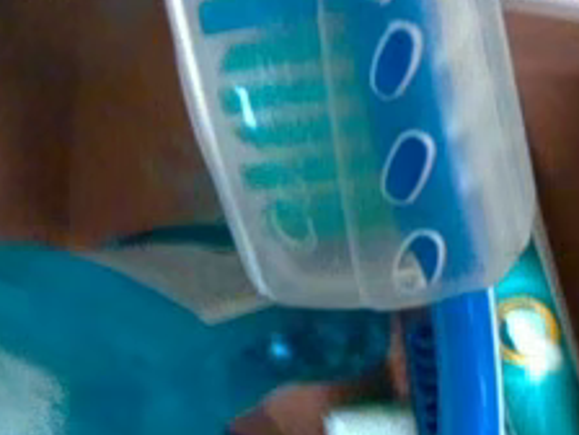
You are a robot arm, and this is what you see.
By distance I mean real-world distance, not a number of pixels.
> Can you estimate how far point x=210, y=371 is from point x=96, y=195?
0.14m.
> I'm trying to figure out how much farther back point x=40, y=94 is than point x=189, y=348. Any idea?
0.12m.
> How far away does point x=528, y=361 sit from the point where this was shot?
0.18m.
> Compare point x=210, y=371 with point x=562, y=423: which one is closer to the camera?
Point x=210, y=371.
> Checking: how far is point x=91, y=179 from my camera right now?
0.26m.
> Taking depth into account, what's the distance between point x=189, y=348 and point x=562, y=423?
0.08m.
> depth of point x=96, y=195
0.26m.
